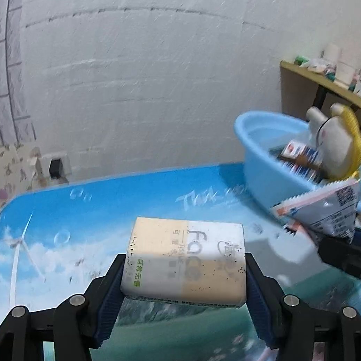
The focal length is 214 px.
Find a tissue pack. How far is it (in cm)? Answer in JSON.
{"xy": [186, 260], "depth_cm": 10.4}
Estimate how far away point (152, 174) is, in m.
0.330
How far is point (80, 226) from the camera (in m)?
0.242
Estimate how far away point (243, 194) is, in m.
0.316
